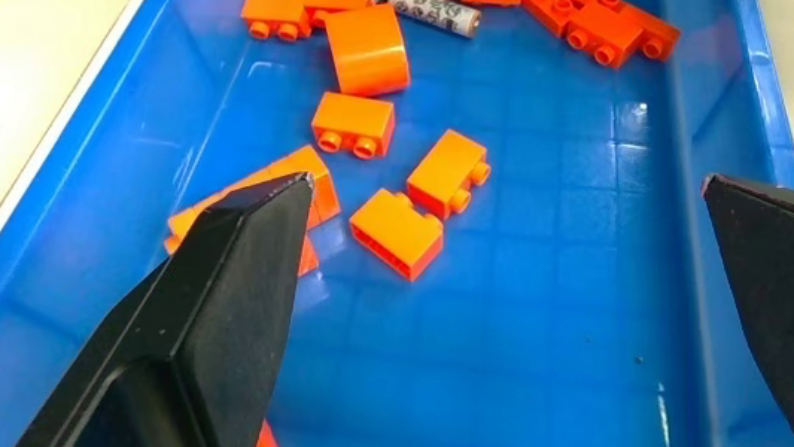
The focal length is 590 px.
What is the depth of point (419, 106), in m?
0.255
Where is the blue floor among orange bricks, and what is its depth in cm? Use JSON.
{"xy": [507, 327], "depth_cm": 20.3}
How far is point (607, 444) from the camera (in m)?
0.183
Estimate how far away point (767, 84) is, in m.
0.196
